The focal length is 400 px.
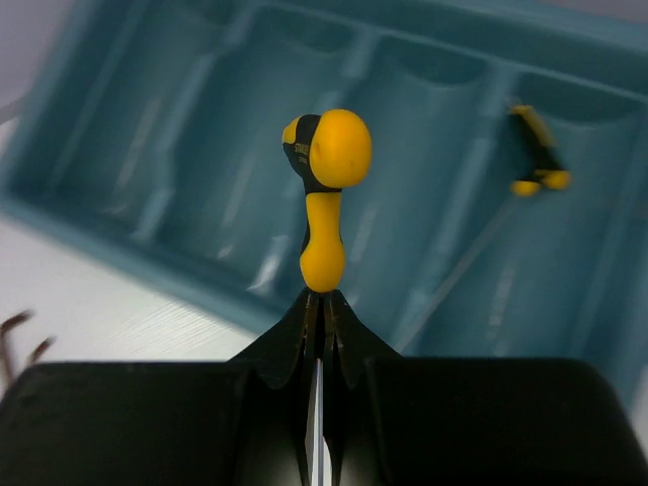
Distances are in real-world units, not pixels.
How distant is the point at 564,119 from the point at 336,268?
0.318 metres

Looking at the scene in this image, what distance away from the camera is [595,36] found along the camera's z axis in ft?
0.902

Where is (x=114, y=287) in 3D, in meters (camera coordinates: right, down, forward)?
(-0.209, 0.046, 0.403)

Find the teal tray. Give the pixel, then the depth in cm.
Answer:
[100, 162], 39.1 cm

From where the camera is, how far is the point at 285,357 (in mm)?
82

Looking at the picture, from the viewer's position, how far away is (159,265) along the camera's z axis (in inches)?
11.88

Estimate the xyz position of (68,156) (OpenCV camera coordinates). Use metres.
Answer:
(-0.240, -0.081, 0.376)

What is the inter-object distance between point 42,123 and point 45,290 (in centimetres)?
17.6

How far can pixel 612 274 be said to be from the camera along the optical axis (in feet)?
0.894

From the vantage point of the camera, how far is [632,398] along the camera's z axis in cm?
23.4

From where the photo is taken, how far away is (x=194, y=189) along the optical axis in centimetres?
36.9

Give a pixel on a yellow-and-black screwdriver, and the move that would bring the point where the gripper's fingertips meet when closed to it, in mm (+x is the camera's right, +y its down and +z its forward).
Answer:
[326, 182], offset (2, -36, -42)

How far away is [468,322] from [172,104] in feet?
1.154

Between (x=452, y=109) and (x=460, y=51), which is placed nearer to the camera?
(x=460, y=51)

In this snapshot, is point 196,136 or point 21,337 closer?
point 196,136

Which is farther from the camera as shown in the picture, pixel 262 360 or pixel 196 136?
pixel 196 136

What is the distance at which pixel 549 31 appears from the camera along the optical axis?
0.283 m

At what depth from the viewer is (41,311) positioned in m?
0.413
